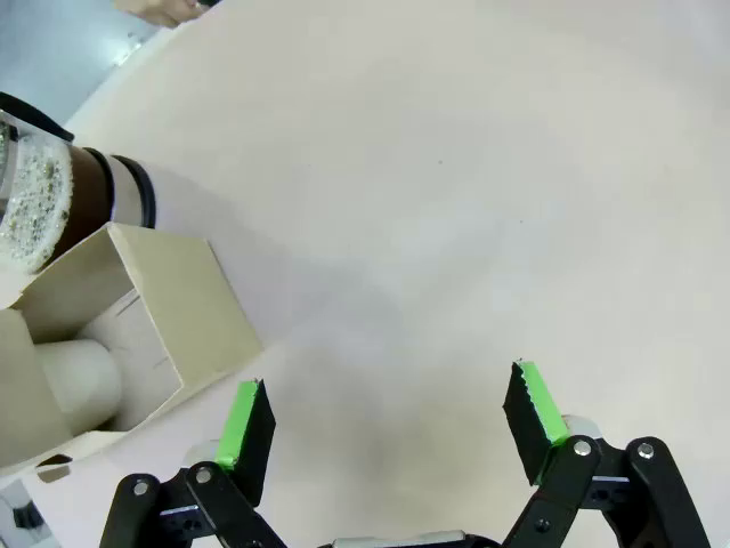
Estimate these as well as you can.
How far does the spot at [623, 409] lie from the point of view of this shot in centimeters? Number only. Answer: 21.4
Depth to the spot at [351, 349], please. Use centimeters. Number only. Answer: 24.0
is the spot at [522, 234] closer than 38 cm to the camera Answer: Yes.
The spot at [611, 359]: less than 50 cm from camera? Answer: Yes.
